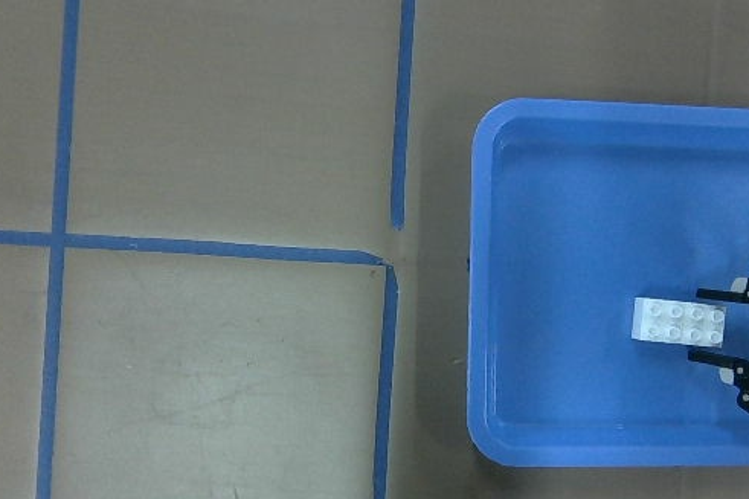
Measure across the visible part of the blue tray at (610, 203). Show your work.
Real size ≈ 26.5 cm
Opposite edges: (675, 463), (690, 107)
Size in pixels = √((690 − 675)² + (463 − 107)²) = 356 px
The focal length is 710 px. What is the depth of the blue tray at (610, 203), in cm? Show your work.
Depth = focal length × real size ÷ size in pixels = 710 × 26.5 ÷ 356 = 52.9 cm
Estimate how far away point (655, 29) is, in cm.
55.0
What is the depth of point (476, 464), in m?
0.540
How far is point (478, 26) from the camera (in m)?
0.537
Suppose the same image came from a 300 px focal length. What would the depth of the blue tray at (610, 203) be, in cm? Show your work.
Depth = focal length × real size ÷ size in pixels = 300 × 26.5 ÷ 356 = 22.3 cm
